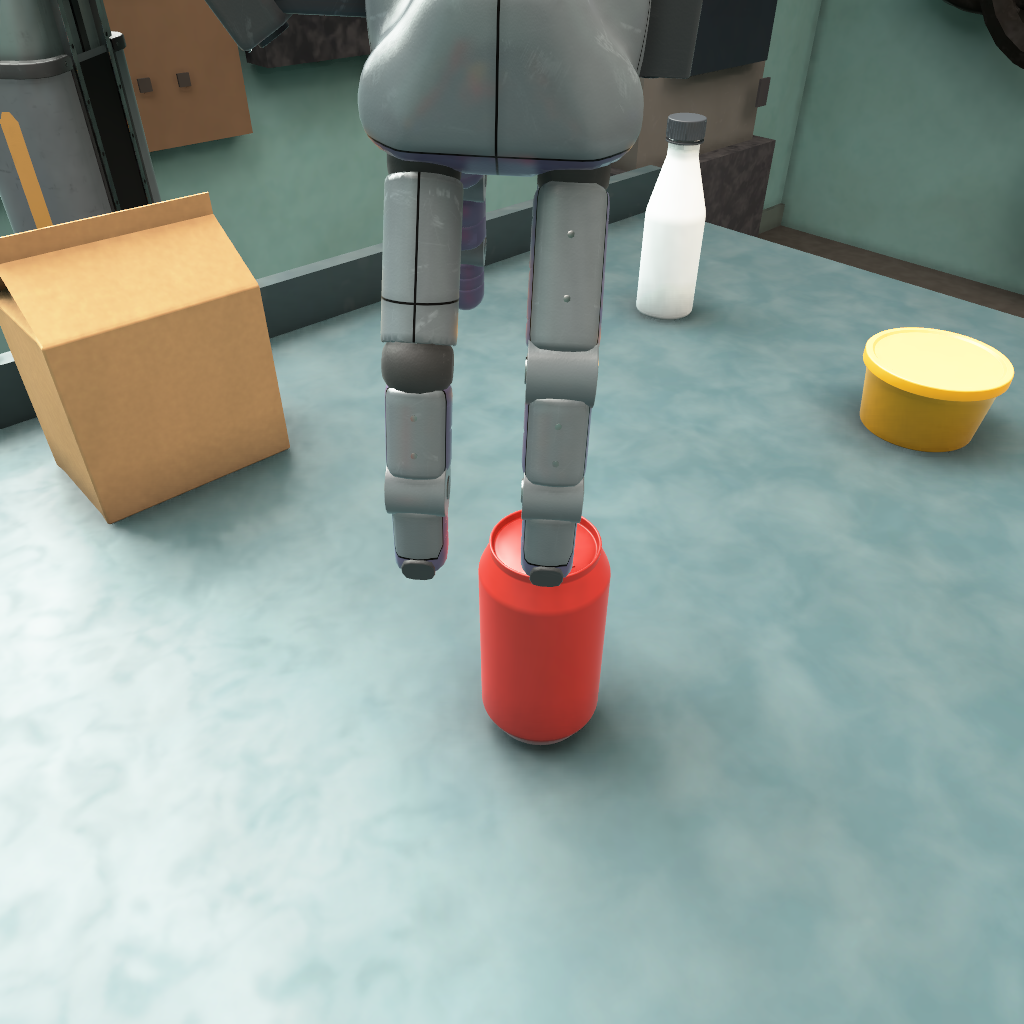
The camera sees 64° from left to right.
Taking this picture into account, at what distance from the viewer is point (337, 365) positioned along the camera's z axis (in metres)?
0.734

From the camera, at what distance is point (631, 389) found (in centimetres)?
70.2

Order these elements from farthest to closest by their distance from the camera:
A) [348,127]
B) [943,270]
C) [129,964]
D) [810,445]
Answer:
1. [943,270]
2. [348,127]
3. [810,445]
4. [129,964]

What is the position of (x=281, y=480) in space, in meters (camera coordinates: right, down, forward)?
(-0.167, -0.023, 0.595)

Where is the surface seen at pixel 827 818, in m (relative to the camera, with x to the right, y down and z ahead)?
(0.147, 0.143, 0.383)

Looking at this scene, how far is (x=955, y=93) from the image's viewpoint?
2875mm

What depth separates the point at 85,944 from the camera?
33.7 cm

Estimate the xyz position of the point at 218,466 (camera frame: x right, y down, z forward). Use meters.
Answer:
(-0.211, -0.033, 0.590)

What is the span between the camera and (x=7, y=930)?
1.119 feet

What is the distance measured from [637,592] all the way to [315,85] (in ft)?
5.951

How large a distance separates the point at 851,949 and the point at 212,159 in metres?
1.933

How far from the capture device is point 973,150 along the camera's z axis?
9.539ft

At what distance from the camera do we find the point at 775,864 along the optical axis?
365mm

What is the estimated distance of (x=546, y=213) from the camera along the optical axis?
9.31 inches

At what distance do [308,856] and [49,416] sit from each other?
1.160ft

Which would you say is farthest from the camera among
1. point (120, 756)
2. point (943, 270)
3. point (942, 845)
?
point (943, 270)

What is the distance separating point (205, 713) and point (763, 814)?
28.4cm

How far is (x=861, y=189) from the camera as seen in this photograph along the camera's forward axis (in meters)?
3.250

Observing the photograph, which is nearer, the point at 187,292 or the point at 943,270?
the point at 187,292

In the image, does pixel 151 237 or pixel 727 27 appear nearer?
pixel 151 237

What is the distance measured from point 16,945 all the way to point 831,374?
689 mm

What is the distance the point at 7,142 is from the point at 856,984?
115.3 cm
